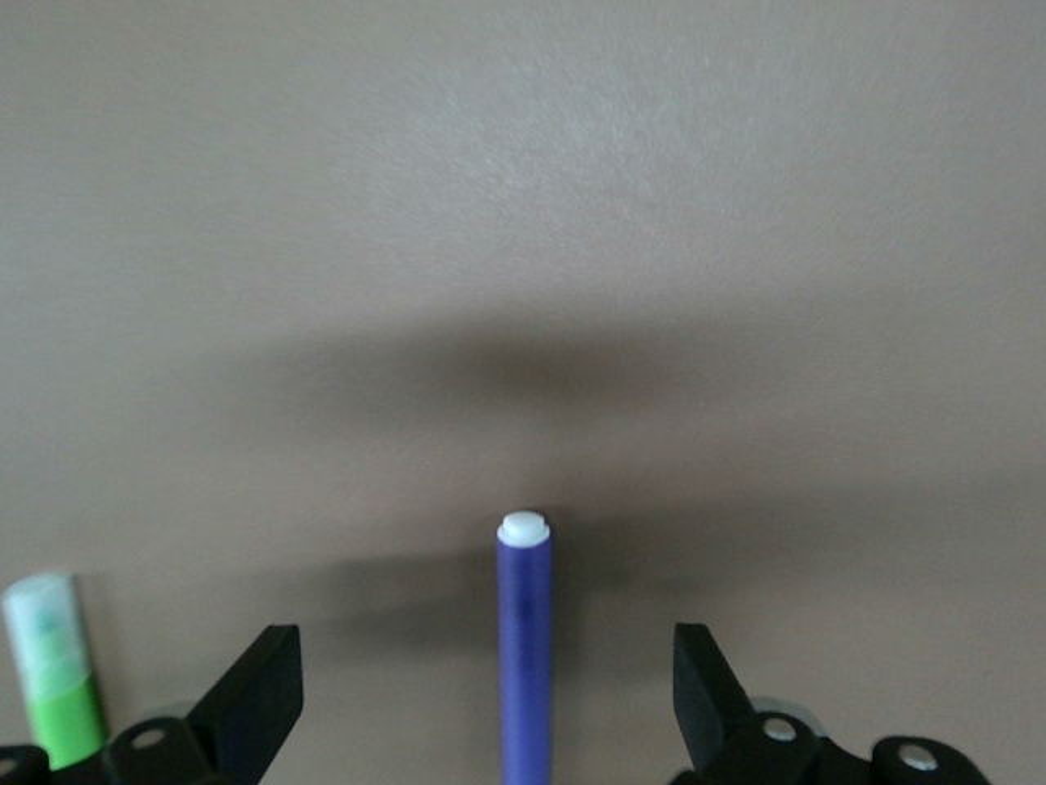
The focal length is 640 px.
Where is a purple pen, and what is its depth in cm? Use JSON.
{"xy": [525, 538], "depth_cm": 18.1}
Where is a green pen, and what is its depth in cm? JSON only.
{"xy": [53, 661], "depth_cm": 19.7}
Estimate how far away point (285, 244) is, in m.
0.173
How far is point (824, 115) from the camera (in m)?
0.162
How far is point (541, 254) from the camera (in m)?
0.172
